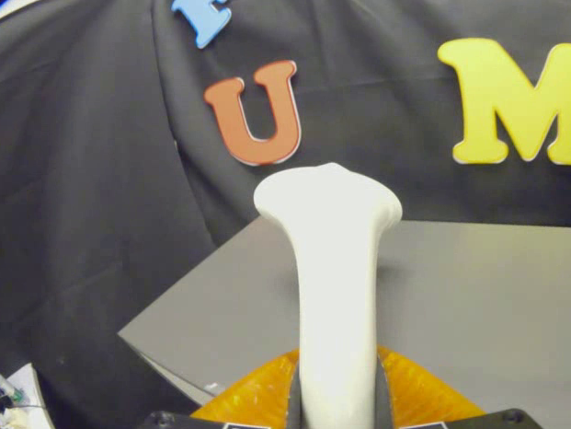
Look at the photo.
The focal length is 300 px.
- What's the camera's distance to the point at [514, 270]? Answer in a sentence.
- It's 23.7 cm away.
- Of the point at [502, 121] and the table at [530, 310], which one is farther from the camera? Answer in a sentence.
- The point at [502, 121] is the farther one.
- Please estimate how far the table at [530, 310] lies from the point at [514, 270]. Tell me briefly.
- roughly 7.1 cm
- What's the depth to the point at [414, 314]? Answer in a sentence.
- I'd estimate 22.7 cm.
- How far is the point at [533, 82] to the point at [152, 329]? Tell me briefly.
- Just about 76.0 cm.
- Depth check: is the point at [152, 329] in front of the point at [548, 311] from the camera's point of view? (yes/no)
- no
- Determine the additional camera distance of the point at [398, 20] over the point at [533, 82]. Answer in a sentence.
- The point at [398, 20] is 12.0 cm farther back.
- Tell me how far it is between the point at [502, 121] and the point at [414, 314]. Tell me briefly.
- roughly 49.9 cm
